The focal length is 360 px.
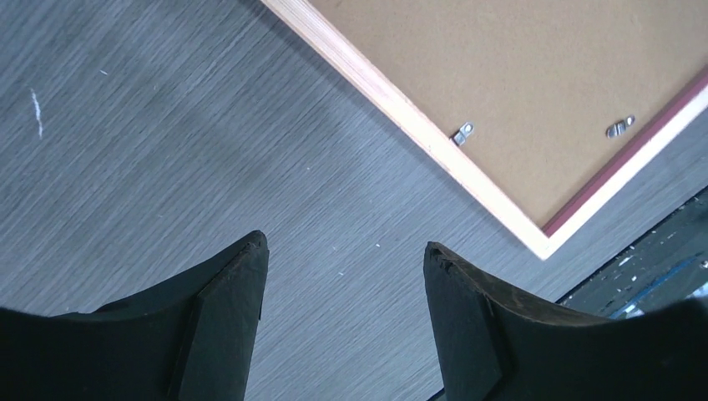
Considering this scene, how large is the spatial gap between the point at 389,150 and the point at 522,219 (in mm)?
127

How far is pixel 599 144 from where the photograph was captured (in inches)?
10.60

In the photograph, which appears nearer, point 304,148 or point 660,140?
point 304,148

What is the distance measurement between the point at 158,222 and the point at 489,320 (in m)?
0.212

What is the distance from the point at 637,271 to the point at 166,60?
418 millimetres

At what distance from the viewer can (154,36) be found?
18.6 cm

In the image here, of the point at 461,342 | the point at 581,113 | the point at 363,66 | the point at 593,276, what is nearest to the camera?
the point at 461,342

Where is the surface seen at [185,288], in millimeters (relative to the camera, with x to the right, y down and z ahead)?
(-42, 22, 89)

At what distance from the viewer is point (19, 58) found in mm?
179

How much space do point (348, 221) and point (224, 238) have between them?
0.277ft

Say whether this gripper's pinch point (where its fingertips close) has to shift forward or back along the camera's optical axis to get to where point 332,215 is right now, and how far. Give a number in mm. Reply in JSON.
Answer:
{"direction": "forward", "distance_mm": 99}

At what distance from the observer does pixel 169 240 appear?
0.232m

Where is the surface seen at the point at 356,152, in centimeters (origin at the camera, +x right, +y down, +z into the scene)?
(0.2, -3.2, 23.4)

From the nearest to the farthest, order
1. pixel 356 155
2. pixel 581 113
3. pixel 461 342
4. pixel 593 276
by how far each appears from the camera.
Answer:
pixel 461 342
pixel 356 155
pixel 581 113
pixel 593 276

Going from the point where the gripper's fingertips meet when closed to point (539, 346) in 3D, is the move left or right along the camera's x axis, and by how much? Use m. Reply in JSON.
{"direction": "right", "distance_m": 0.034}

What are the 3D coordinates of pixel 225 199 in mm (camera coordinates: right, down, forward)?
(-82, -1, 229)

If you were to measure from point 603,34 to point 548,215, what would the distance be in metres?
0.132

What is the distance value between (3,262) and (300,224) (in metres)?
0.180

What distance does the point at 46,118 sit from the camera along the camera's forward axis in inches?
7.53

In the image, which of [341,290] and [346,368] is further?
[346,368]

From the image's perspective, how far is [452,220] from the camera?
0.888ft

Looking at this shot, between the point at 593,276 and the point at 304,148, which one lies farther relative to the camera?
the point at 593,276

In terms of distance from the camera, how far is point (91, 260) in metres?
0.227

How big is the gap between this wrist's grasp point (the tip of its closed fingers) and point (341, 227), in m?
0.105

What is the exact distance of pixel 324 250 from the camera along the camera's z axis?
25.8 centimetres

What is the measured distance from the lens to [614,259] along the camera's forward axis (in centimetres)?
32.4

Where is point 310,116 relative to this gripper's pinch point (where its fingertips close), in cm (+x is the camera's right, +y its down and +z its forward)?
(-2.3, -7.0, 7.0)
